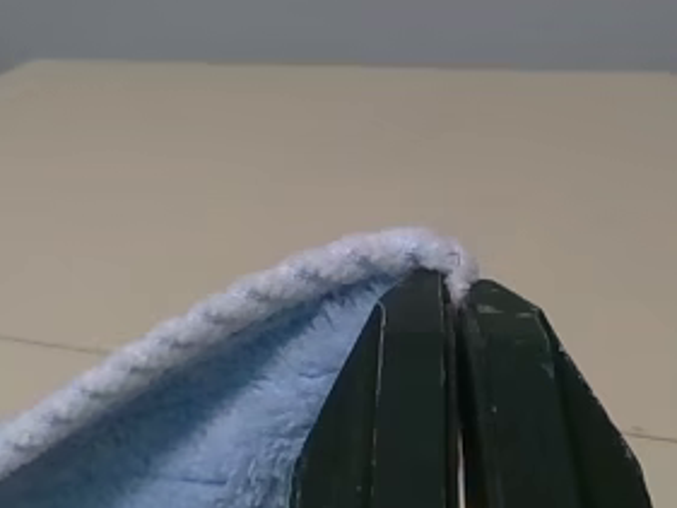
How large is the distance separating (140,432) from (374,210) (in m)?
0.51

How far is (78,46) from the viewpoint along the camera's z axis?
1.44m

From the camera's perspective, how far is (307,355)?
0.429 ft

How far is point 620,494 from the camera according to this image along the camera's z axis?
8.5cm

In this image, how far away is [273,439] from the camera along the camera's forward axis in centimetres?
13.2

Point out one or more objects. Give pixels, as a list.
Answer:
- white edging (75, 388)

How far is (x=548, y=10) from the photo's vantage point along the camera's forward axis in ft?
3.77

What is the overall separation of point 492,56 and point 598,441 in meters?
1.15

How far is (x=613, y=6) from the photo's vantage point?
1.12 meters

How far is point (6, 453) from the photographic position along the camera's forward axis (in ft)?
0.45

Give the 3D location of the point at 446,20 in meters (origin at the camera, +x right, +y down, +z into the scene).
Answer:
(0.140, -0.300, 1.201)

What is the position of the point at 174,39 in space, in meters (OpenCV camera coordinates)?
(-0.237, -0.312, 1.366)

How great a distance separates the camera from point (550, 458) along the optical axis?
0.09m
